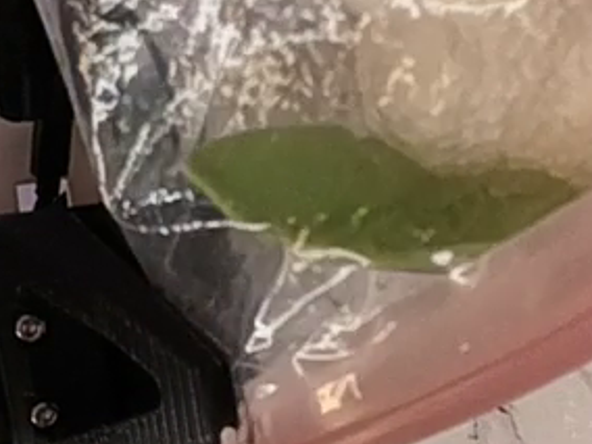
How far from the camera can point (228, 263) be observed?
10.8 cm

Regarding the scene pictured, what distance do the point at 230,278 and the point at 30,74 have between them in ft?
0.297

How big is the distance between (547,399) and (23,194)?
161 millimetres

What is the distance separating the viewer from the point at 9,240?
0.152m

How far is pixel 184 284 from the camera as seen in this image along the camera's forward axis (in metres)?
0.119

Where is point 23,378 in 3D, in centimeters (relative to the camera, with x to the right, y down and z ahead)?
(-6.2, 3.7, 15.6)

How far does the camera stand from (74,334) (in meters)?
0.158

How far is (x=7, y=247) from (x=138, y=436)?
2.13 inches

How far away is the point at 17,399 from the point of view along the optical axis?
158mm

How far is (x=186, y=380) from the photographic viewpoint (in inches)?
4.56

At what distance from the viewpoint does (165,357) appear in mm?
119

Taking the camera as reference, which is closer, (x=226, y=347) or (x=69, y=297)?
(x=226, y=347)

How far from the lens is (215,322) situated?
0.382ft

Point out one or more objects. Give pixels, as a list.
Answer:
- pink zip strip (588, 267)

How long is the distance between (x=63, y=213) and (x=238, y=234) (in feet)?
0.237

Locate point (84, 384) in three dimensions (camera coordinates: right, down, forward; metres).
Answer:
(-0.048, 0.039, 0.159)
